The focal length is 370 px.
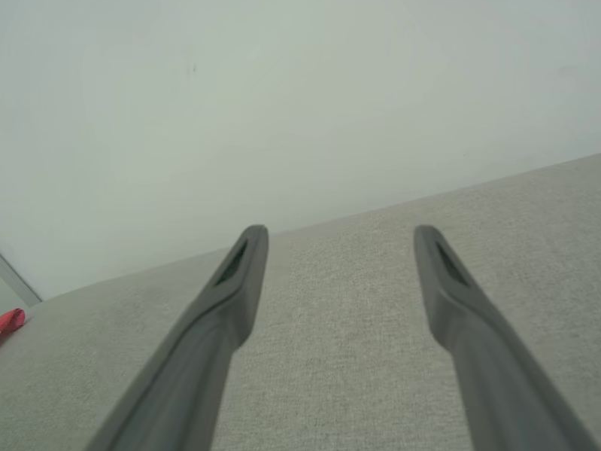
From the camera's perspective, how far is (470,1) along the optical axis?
0.482 metres

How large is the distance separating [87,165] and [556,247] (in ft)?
2.582

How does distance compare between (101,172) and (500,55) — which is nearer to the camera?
(500,55)

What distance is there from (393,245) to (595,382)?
0.706 ft

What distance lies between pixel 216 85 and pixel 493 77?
1.450 ft

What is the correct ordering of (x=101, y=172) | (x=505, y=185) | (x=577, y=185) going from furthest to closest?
1. (x=101, y=172)
2. (x=505, y=185)
3. (x=577, y=185)

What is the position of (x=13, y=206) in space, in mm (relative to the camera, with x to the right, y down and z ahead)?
(-619, -41, 831)

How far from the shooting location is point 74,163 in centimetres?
74.4

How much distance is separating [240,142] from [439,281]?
610mm

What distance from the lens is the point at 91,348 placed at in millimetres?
437

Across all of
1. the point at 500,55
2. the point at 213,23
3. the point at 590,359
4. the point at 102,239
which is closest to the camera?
the point at 590,359

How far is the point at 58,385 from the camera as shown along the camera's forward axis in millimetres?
398

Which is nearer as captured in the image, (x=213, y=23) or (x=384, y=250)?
(x=384, y=250)

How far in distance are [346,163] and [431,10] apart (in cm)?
26.4

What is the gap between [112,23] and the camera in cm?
60.1

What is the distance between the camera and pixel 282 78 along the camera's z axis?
1.928 feet

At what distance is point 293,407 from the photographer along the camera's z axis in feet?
0.851

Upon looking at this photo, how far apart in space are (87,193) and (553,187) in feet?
2.671

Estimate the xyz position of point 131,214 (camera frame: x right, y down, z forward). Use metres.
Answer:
(-0.345, -0.022, 0.781)

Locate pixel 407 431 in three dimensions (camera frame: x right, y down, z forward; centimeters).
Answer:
(6.4, 12.3, 21.5)

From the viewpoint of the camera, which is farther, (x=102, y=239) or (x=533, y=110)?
(x=102, y=239)

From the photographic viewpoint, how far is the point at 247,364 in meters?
0.314

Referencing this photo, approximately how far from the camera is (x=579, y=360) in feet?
0.675
